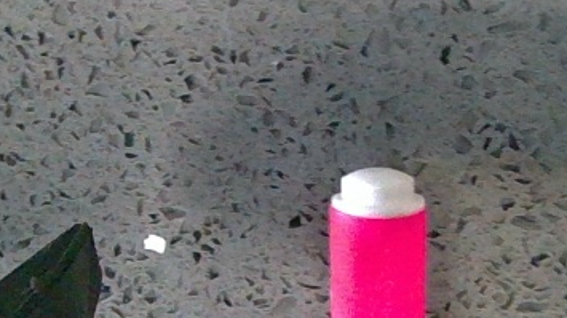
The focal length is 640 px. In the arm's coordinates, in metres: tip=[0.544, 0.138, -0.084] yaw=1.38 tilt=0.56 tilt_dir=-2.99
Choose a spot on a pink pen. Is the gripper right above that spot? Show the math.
Pink pen: at (377, 211)
Spot straight below the gripper: (347, 246)
Gap right in the picture: about 0.005 m
Gap up in the picture: about 0.006 m
Picture right, in the arm's axes = (cos(yaw), sin(yaw)) = (cos(1.38), sin(1.38)) = (0.190, 0.982)
Picture up, in the arm's axes = (-sin(yaw), cos(yaw)) = (-0.982, 0.190)
Move = gap right * picture right + gap up * picture up = 0.005 * (0.190, 0.982) + 0.006 * (-0.982, 0.190) = (-0.005, 0.006) m
Goal = tip + move = (0.544, 0.138) + (-0.005, 0.006) = (0.539, 0.144) m
Distance to move = sqrt((-0.005)^2 + 0.006^2) = 0.008 m
Lined up (within 0.02 m)? 0.008 < 0.02, so yes
